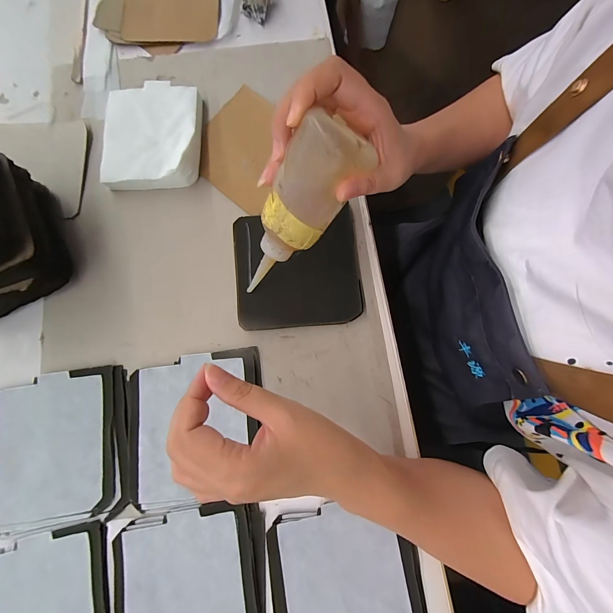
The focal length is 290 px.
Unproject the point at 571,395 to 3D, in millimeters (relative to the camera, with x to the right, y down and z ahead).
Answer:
(180, 60, 196)

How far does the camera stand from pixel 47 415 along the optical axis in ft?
0.96

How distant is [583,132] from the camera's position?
0.20 m

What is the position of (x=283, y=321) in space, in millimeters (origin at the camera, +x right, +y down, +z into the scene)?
(-24, 16, 310)

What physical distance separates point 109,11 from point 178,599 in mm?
711

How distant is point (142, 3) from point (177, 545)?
696 millimetres

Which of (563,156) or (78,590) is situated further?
(78,590)

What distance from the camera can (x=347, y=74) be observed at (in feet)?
0.62

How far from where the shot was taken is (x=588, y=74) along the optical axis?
0.651 feet

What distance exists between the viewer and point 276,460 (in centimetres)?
17.1

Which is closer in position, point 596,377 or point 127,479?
point 596,377

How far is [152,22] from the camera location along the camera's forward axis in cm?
44.2

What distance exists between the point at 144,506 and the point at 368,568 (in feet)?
0.71

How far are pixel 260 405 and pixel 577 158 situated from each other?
283mm

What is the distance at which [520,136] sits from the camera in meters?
0.25

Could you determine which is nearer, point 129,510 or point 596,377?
point 596,377

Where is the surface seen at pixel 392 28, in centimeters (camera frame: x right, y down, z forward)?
(14.3, -46.1, 48.0)

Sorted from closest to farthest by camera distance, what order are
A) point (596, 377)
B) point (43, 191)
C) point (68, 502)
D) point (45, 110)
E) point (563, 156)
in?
point (596, 377), point (563, 156), point (68, 502), point (43, 191), point (45, 110)

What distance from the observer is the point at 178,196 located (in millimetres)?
343

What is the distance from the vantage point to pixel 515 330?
0.23 metres

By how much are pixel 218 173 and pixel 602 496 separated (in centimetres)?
43.2

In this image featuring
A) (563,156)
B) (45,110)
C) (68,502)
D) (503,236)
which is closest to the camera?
(563,156)

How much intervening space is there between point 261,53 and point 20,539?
60.4 cm
